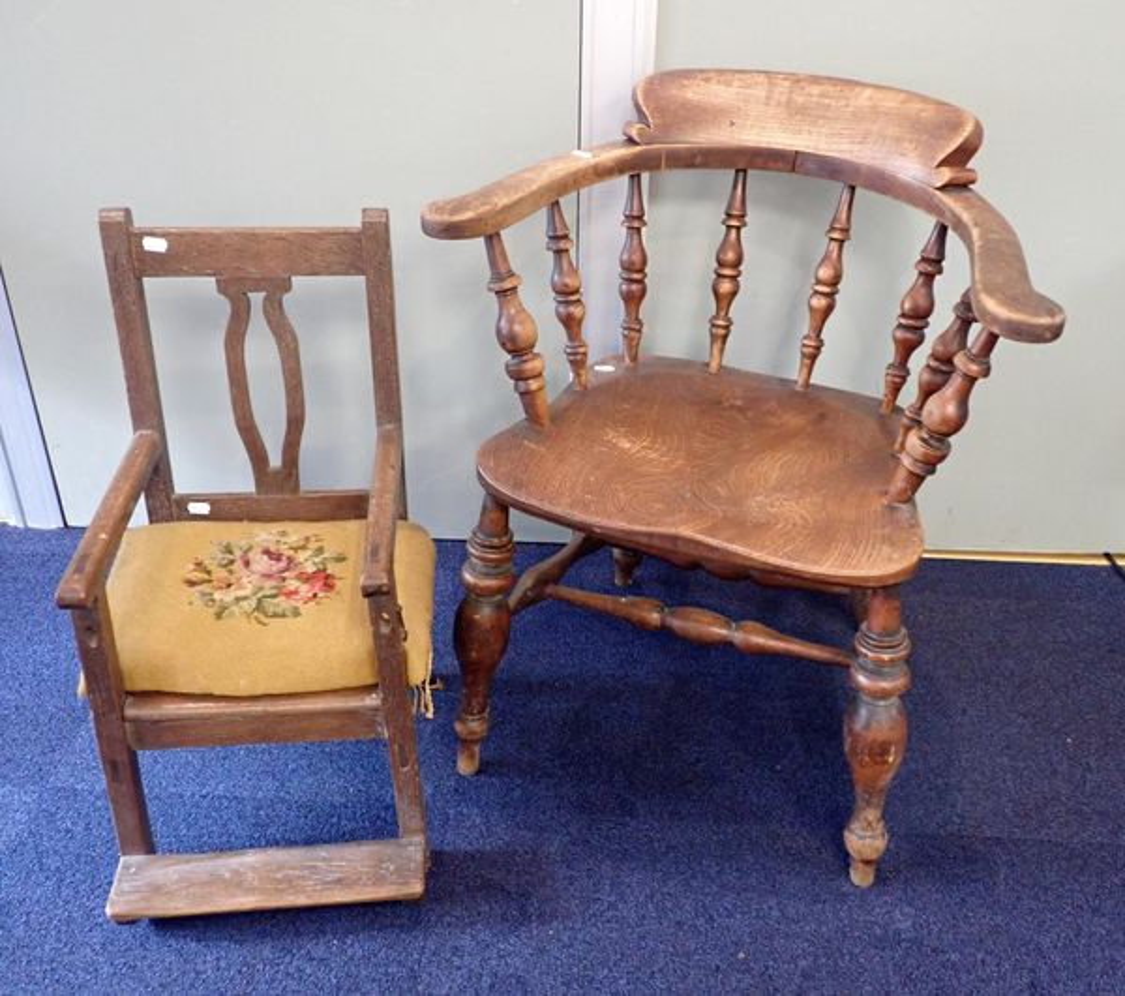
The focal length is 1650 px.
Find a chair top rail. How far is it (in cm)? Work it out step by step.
Location: (945, 205)
Edge pixels: (428, 205), (1058, 306)
Size in the image = sqrt((1058 - 428)**2 + (306 - 205)**2) = 638 px
True size ~ 64.8 cm
Distance from the camera = focal length * true size / size in the image = 1650 * 64.8 / 638 = 167.6 cm
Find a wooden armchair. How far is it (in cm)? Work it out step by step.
Location: (726, 421)
Edge pixels: (473, 769), (822, 77)
Size in the image = sqrt((822 - 473)**2 + (769 - 77)**2) = 775 px
True size ~ 82.6 cm
Distance from the camera = focal length * true size / size in the image = 1650 * 82.6 / 775 = 175.9 cm
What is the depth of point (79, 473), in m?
2.275
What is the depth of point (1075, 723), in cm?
200.5
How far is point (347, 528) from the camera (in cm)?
183.2
